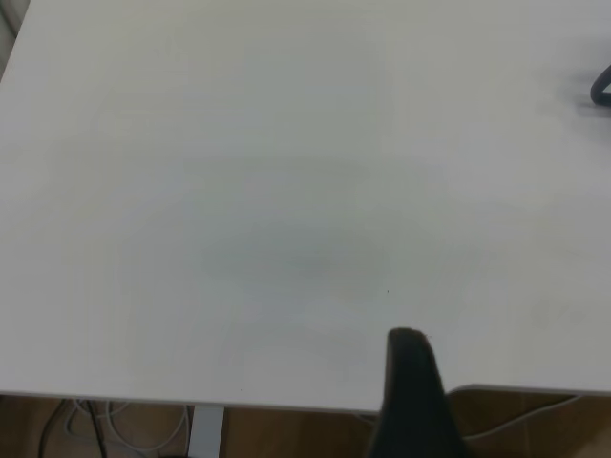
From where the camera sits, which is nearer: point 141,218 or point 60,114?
point 141,218

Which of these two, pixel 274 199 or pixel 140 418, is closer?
pixel 274 199

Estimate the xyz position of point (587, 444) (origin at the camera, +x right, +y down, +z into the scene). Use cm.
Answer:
(62.9, 47.6, 134.8)

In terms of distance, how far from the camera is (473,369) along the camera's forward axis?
466mm

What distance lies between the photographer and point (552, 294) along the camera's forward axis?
49.4 centimetres

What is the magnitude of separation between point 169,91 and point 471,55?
30.8 centimetres

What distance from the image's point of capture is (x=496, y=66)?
0.600m

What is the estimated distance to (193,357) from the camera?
469 mm

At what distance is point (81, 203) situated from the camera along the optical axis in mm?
529

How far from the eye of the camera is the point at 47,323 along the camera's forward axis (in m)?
0.481

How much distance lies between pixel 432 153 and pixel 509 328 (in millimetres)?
177

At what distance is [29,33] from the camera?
0.614 meters

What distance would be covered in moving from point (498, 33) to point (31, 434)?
122.0cm

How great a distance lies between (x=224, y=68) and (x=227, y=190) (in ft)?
0.470

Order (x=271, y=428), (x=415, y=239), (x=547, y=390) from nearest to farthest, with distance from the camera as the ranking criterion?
(x=547, y=390), (x=415, y=239), (x=271, y=428)

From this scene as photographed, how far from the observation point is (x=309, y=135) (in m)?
0.562

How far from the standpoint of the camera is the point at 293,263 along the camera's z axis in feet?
1.655

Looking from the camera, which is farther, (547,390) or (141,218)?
(141,218)

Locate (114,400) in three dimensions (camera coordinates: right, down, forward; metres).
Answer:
(-0.155, 0.129, 0.461)

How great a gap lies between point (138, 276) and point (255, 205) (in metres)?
0.118

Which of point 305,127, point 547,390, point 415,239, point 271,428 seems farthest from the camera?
point 271,428

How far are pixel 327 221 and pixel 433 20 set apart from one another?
266mm

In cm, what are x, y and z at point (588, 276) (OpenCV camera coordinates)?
(23.4, 3.4, 50.1)
